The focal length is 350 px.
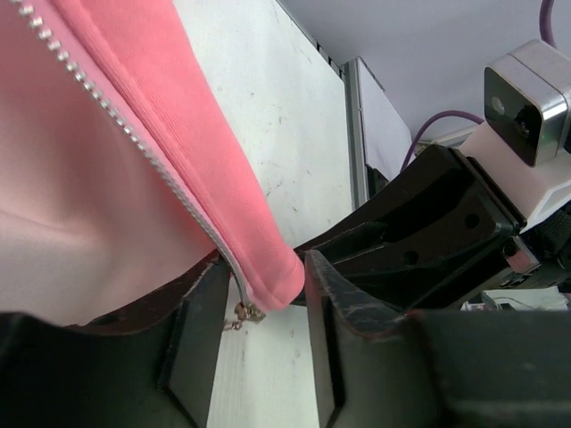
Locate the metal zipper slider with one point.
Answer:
(245, 312)

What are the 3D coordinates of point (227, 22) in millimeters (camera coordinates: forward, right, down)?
(285, -42, -160)

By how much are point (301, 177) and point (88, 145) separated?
191 mm

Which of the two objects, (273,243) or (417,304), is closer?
(273,243)

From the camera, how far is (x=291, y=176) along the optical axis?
306mm

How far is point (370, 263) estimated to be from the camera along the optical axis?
0.608 ft

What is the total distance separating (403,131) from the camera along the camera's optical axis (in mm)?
649

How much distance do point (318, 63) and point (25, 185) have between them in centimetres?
35.9

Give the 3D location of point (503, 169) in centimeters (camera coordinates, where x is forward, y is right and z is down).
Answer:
(17.8, 11.5, -2.4)

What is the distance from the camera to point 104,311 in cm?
15.5

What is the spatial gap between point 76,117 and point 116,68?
89 millimetres

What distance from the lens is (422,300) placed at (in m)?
0.194

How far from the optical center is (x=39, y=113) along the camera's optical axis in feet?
0.495

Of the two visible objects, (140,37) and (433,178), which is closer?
(140,37)

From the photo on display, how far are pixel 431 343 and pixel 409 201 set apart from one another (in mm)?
167

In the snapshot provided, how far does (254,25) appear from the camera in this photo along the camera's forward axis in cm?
31.8

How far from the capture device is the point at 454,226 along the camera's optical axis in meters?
0.169
